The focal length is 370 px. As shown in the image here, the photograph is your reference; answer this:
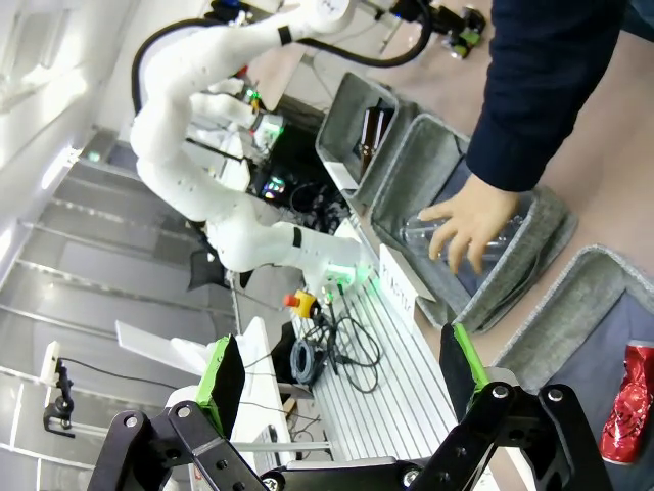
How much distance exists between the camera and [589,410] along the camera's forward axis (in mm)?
331

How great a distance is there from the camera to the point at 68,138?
3874 millimetres

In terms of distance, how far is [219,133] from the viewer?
2.38 metres

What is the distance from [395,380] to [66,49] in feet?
13.49

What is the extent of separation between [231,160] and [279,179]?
0.34 metres

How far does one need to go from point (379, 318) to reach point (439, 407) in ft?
0.93

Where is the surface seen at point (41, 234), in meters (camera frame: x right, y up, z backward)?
(-3.148, 0.198, -3.261)

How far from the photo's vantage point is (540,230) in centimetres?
38.9

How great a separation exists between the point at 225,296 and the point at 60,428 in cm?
408.9

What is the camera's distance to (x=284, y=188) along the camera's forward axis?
2490mm

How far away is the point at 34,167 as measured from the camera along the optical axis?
3109mm

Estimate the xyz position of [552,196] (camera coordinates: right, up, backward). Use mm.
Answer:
(275, 68, -396)

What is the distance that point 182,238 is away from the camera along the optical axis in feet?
15.83

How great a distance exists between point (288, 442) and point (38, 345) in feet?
9.59

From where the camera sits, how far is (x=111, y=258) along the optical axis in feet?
12.43

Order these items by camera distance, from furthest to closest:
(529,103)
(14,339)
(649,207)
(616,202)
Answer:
(14,339) > (616,202) > (649,207) > (529,103)

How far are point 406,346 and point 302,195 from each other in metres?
1.93

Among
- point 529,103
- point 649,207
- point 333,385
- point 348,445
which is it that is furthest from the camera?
point 333,385

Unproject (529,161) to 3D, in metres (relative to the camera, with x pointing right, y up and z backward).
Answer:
(0.201, 0.091, -0.325)

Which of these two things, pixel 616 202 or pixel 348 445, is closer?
pixel 616 202

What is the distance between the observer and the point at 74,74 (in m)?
3.16

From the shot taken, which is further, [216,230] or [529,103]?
[216,230]

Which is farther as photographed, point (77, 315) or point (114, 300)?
point (114, 300)
